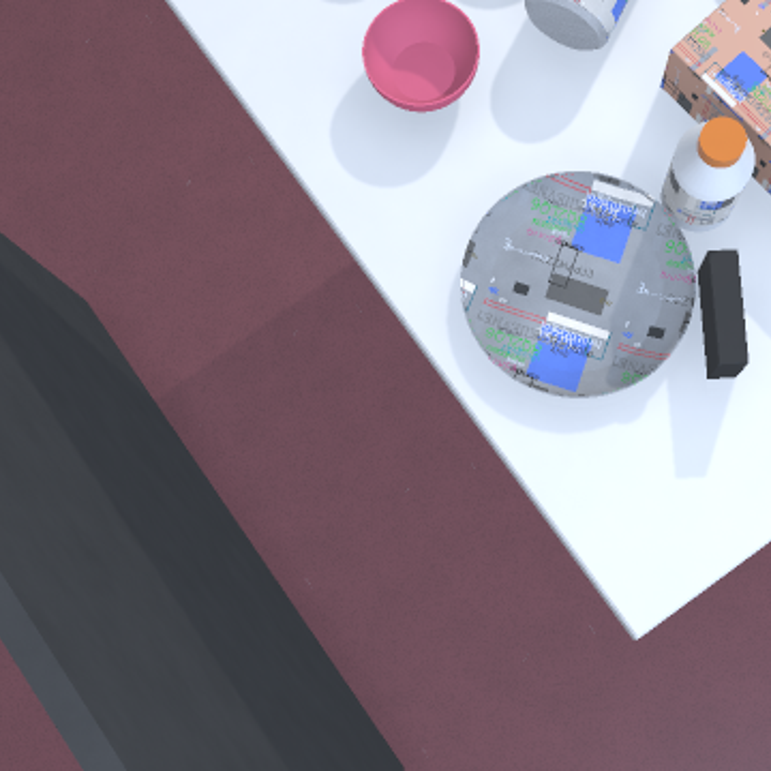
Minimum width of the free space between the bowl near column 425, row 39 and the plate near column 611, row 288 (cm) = 8
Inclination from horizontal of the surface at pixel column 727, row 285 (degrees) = 0
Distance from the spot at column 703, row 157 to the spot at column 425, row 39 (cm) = 25
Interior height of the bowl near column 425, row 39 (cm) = 4
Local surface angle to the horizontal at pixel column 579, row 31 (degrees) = 89
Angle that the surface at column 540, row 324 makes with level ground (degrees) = 0
